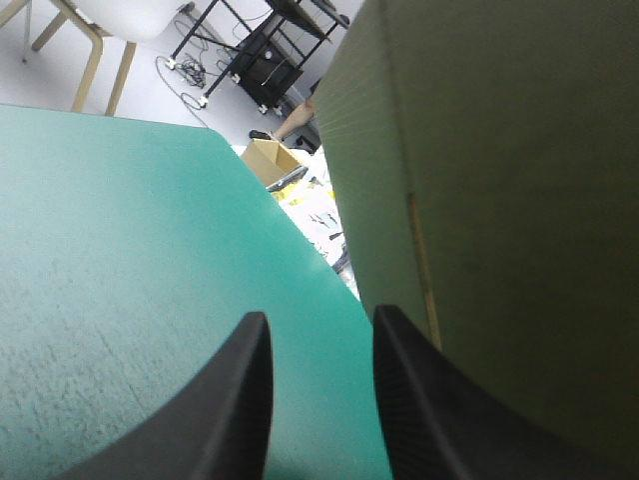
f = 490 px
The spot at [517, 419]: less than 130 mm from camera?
Yep.
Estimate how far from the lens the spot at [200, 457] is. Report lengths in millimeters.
63 mm.
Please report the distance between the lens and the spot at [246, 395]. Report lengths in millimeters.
87 mm.
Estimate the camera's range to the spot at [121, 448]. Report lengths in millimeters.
67 mm.
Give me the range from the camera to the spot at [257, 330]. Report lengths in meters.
0.104 m.
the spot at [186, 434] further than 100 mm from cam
Nope.
